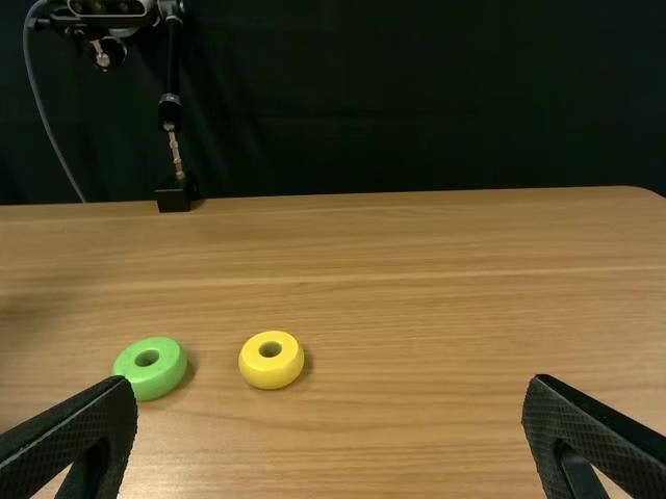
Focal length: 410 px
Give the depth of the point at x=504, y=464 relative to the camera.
24 centimeters.
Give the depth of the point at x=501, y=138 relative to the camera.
69 centimeters.
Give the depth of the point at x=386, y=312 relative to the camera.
37 centimeters.
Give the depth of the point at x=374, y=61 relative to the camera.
63 centimeters.
